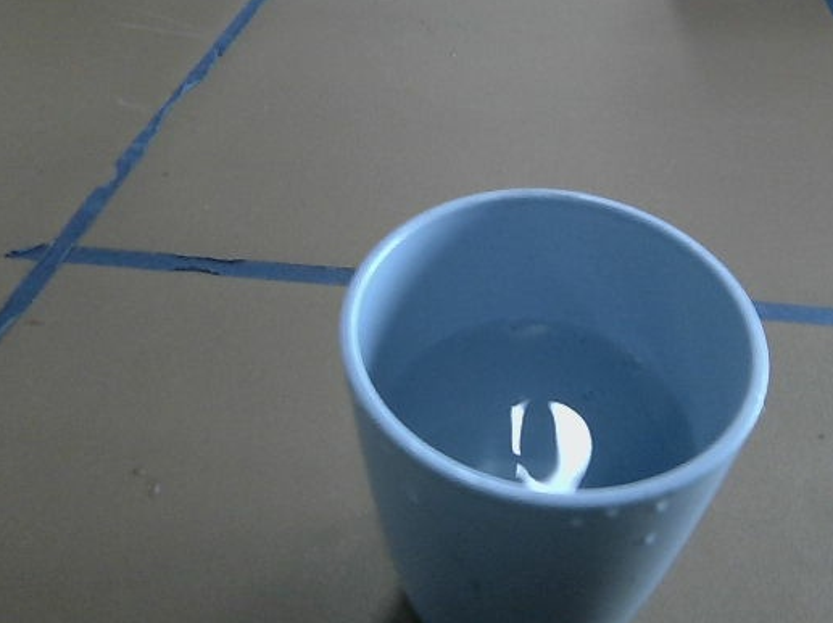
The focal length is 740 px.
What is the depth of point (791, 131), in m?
0.408
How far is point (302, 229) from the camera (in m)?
0.317
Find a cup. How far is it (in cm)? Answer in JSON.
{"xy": [558, 359], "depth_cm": 19.3}
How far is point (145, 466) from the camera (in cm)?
22.7
